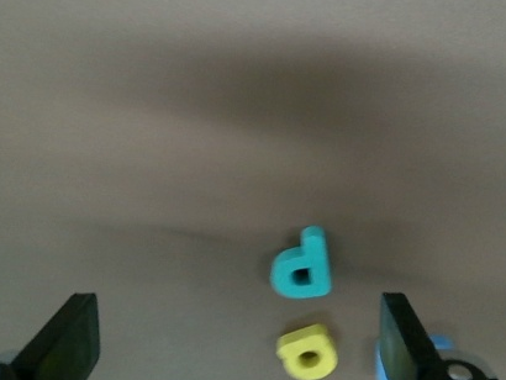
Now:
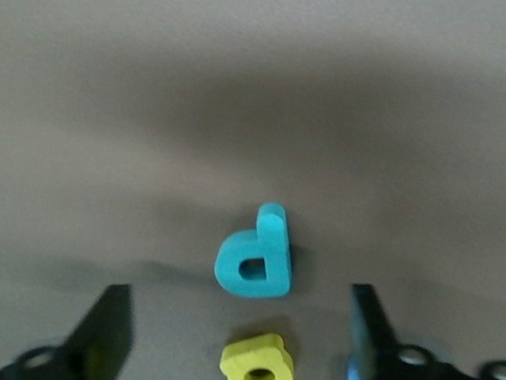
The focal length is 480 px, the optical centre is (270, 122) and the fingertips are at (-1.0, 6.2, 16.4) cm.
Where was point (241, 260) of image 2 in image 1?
[291, 271]
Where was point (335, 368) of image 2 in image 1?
[369, 347]
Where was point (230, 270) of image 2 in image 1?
[282, 279]
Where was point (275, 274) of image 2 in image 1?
[318, 280]
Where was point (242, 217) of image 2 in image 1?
[289, 237]
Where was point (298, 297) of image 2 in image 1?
[337, 294]
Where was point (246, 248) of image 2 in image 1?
[294, 262]
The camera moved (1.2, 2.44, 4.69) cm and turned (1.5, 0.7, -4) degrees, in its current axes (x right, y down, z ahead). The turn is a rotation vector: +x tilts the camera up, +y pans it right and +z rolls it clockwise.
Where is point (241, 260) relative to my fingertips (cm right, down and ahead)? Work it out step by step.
Same point in image 1: (291, 271)
Lens distortion: small
Corrected for the turn = (291, 271) rotated by (-1.5, -0.7, 4) degrees = (274, 286)
Shift in x = 274 − 241 = 33 px
Pixels from centre = 274 − 270 = 4 px
Depth = (focal length × move right − pixels from centre × move ahead) / shift = (480 × 1.2 − 4 × 4.69) / 33 = (576 − 18.76) / 33 = 557.24 / 33 = 16.9 cm
Right of the camera = (x − centre x) × depth / focal length = (241 − 270) × 16.9 / 480 = -1.0 cm
Down from the camera = (y − centre y) × depth / focal length = (260 − 122) × 16.9 / 480 = 4.9 cm
From the fingertips = (right, down, depth) − fingertips = (-1.0, 4.9, 16.9) − (-1.0, 6.2, 16.4) = (0.0, -1.3, 0.5) cm
Between the fingers? maybe
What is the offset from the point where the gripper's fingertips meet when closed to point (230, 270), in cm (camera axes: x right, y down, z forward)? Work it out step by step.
Same point in image 1: (282, 279)
Lens distortion: small
Corrected for the turn = (282, 279) rotated by (-1.5, -0.7, 4) degrees = (265, 293)
Shift in x = 265 − 230 = 35 px
Pixels from centre = 265 − 270 = -5 px
Depth = (focal length × move right − pixels from centre × move ahead) / shift = (480 × 1.2 − (-5) × 4.69) / 35 = (576 − (-23.45)) / 35 = 599.45 / 35 = 17.1 cm
Right of the camera = (x − centre x) × depth / focal length = (230 − 270) × 17.1 / 480 = -1.4 cm
Down from the camera = (y − centre y) × depth / focal length = (270 − 122) × 17.1 / 480 = 5.3 cm
From the fingertips = (right, down, depth) − fingertips = (-1.4, 5.3, 17.1) − (-1.0, 6.2, 16.4) = (-0.4, -0.9, 0.7) cm
Between the fingers? maybe
